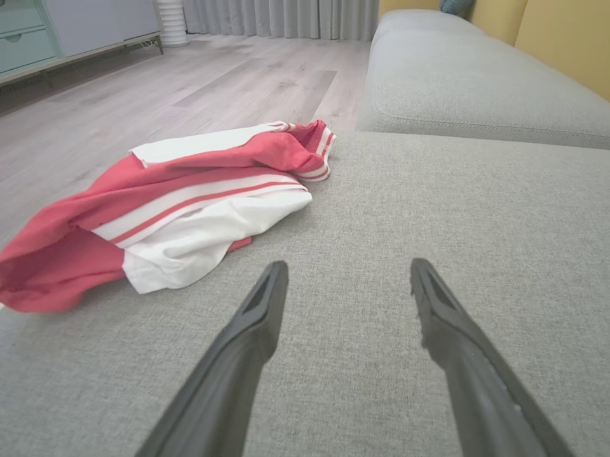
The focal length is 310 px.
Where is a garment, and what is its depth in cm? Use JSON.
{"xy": [183, 204], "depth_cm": 20.3}
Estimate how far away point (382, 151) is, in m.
0.35
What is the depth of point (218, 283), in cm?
20.3
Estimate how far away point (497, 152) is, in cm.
36.0
